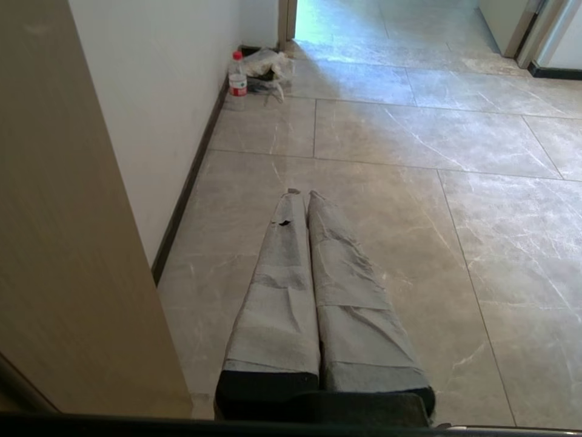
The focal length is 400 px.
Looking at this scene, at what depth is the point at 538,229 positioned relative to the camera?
116.1cm

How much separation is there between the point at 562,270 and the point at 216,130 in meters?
1.144

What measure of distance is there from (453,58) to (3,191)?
7.218 feet

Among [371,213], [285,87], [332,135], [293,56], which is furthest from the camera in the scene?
[293,56]

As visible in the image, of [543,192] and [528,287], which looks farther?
[543,192]

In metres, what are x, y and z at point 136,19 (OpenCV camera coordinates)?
(-0.291, -0.374, 0.726)

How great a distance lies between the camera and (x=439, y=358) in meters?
0.857

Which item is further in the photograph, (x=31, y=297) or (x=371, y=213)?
(x=371, y=213)

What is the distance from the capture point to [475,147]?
56.80 inches

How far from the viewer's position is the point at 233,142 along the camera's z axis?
1.385m

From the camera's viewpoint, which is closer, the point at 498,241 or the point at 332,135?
the point at 498,241

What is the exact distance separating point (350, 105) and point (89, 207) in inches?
56.94

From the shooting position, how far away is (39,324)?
247 millimetres

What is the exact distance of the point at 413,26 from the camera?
2.329 metres

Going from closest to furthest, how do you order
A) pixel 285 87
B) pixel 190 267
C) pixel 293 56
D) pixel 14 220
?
pixel 14 220 → pixel 190 267 → pixel 285 87 → pixel 293 56

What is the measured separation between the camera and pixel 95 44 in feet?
1.926

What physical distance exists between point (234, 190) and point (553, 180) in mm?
1038

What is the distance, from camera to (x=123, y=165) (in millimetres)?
732

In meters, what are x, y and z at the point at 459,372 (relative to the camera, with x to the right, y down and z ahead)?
(0.353, 0.323, 0.837)

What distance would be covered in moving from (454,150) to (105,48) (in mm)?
1188

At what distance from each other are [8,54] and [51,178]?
7.6cm

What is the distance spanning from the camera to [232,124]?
4.811 feet

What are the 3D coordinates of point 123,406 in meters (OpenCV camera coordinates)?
(-0.178, 0.200, 0.404)
